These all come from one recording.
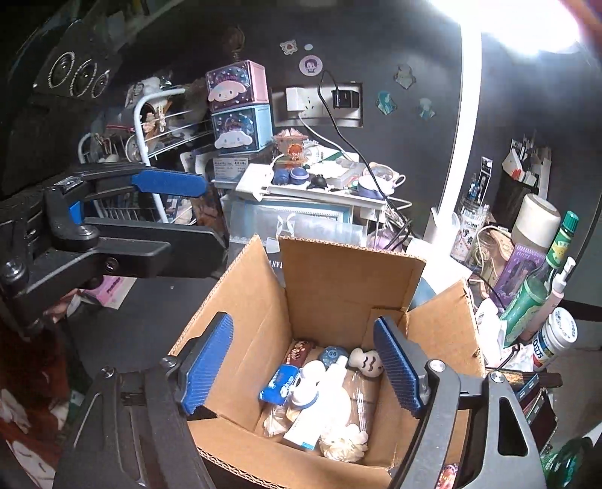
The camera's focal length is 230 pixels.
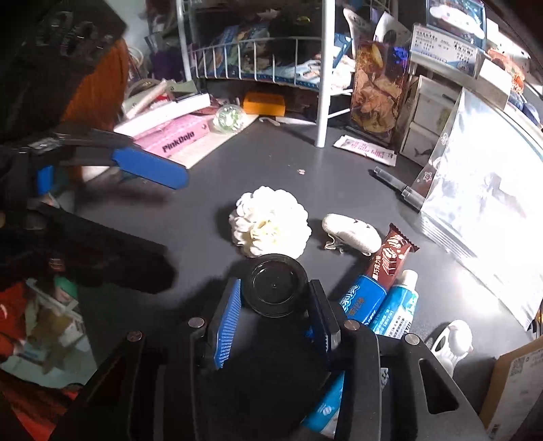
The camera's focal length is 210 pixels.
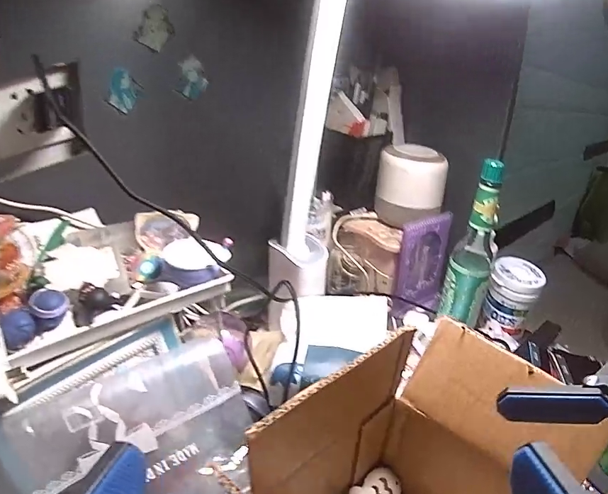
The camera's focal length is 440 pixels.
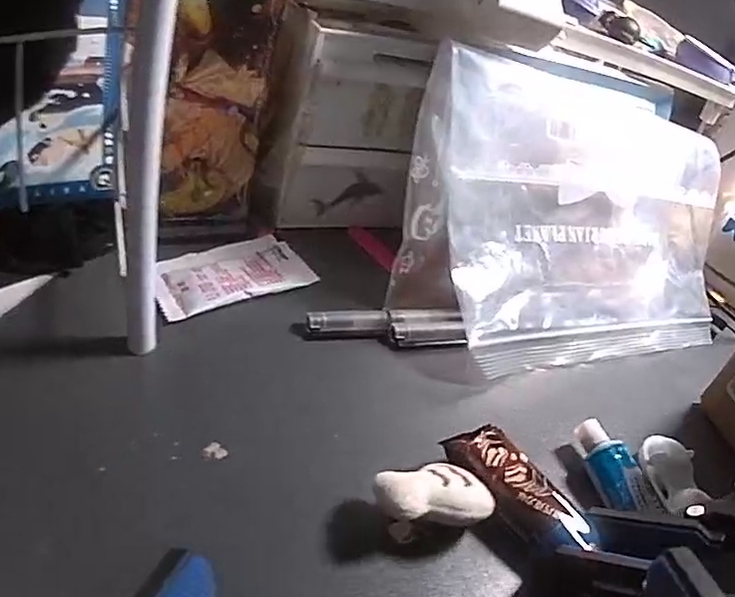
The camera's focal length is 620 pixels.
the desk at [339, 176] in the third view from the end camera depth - 0.212 m
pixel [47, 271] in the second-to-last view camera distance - 0.335 m
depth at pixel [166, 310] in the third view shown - 0.335 m
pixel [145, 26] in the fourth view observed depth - 0.179 m
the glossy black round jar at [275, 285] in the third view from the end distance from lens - 0.121 m
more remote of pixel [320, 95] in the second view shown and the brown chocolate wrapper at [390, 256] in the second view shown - pixel [320, 95] in the second view shown
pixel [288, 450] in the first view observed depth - 0.127 m
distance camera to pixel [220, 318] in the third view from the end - 0.081 m
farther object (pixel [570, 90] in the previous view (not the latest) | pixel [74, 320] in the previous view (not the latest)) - pixel [570, 90] in the previous view (not the latest)
